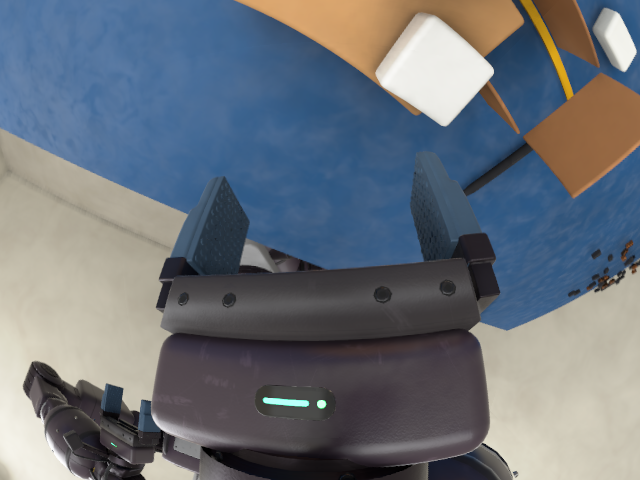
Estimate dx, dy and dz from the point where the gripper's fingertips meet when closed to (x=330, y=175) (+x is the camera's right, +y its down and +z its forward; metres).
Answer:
(0.011, -0.047, 0.150)

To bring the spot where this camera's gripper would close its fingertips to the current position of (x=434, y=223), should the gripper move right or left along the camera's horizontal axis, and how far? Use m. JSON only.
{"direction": "right", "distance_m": 0.044}

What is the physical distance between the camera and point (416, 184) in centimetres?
11.3

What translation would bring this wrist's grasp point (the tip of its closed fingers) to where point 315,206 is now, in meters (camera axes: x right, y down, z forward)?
(-0.007, -0.017, 0.192)

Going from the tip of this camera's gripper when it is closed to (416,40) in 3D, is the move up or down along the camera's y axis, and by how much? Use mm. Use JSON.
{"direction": "up", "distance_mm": 69}

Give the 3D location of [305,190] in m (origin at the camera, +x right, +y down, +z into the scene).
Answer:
(-0.017, -0.059, 0.298)

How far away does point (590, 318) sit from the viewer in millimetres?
1024

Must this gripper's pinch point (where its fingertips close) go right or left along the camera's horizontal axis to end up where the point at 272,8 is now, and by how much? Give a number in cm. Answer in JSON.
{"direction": "left", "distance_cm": 2.6}

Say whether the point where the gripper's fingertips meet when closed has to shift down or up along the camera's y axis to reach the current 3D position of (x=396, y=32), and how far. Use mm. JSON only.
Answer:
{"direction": "up", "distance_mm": 88}

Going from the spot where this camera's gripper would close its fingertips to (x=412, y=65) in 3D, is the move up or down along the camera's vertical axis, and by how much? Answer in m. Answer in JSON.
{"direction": "up", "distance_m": 0.060}

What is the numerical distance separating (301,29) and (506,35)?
125 millimetres

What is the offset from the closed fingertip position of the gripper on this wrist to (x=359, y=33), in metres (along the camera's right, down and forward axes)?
(0.021, -0.087, -0.024)

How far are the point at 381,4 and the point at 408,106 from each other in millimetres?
69

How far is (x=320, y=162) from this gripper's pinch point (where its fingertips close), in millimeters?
147

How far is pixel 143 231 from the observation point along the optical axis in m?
1.666

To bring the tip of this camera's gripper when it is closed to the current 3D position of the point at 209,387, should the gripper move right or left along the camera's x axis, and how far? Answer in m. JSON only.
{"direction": "left", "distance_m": 0.029}

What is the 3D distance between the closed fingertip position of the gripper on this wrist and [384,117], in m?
0.140

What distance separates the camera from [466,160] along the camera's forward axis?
247 millimetres

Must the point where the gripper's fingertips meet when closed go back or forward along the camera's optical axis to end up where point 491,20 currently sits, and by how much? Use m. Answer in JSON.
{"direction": "back", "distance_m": 0.047}

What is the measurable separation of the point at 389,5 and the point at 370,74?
4.5cm
